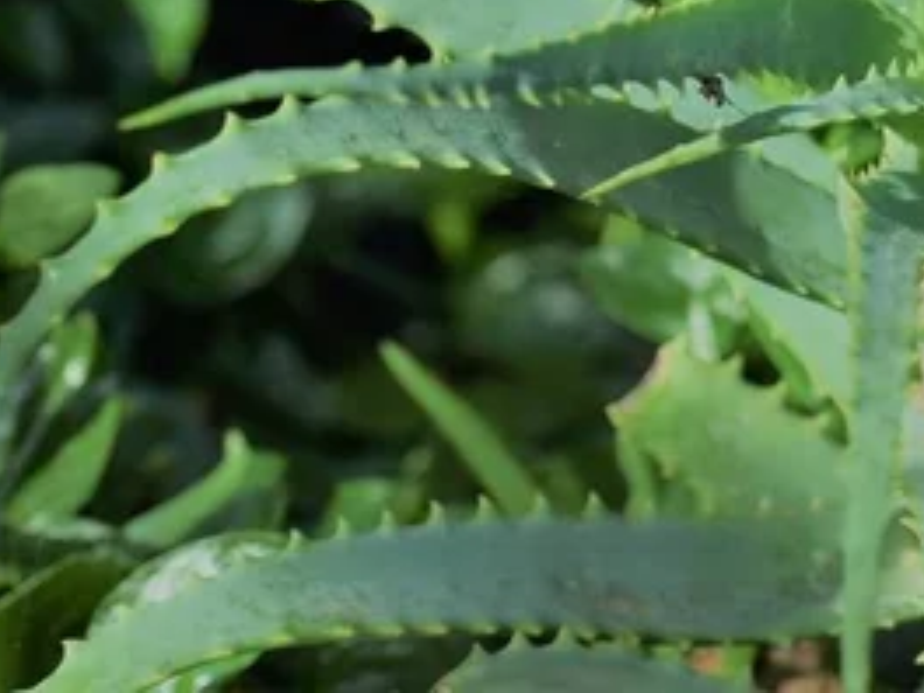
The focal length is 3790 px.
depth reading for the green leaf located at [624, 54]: 1.2m.
